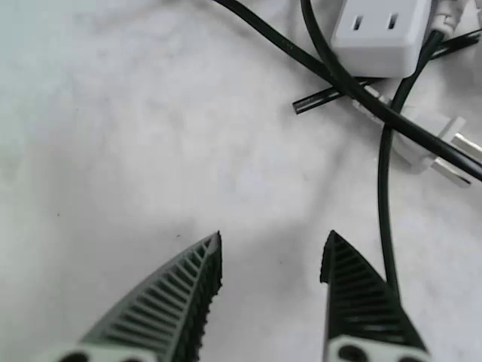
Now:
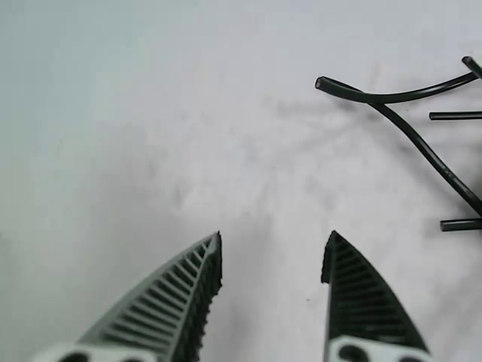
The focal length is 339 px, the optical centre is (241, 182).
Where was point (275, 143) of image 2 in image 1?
[97, 69]
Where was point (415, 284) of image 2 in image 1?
[280, 180]
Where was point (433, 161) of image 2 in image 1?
[270, 36]
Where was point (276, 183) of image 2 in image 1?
[111, 117]
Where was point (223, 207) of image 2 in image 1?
[59, 166]
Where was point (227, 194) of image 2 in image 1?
[59, 149]
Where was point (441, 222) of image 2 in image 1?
[292, 104]
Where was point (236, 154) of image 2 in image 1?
[56, 97]
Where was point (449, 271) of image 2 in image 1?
[311, 154]
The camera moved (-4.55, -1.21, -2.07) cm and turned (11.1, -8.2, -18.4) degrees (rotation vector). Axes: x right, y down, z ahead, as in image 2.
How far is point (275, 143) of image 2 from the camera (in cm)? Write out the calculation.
Match in image 1: (97, 69)
Lens distortion: small
Without the rotation = (97, 69) rotated by (-11.1, 8.2, 18.4) degrees = (185, 112)
Parallax in x = 185 − 275 = -90 px
Pixels from centre = 185 − 241 = -56 px
Depth = (focal length × move right − pixels from centre × move ahead) / parallax = (339 × (-4.55) − (-56) × (-2.07)) / (-90) = (-1542.45 − 115.92) / (-90) = -1658.37 / (-90) = 18.4 cm
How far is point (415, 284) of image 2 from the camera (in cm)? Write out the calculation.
Match in image 1: (280, 180)
Lens distortion: small
Without the rotation = (280, 180) rotated by (-11.1, 8.2, 18.4) degrees = (319, 267)
Parallax in x = 319 − 415 = -96 px
Pixels from centre = 319 − 241 = 78 px
Depth = (focal length × move right − pixels from centre × move ahead) / parallax = (339 × (-4.55) − 78 × (-2.07)) / (-96) = (-1542.45 − (-161.46)) / (-96) = -1380.99 / (-96) = 14.4 cm
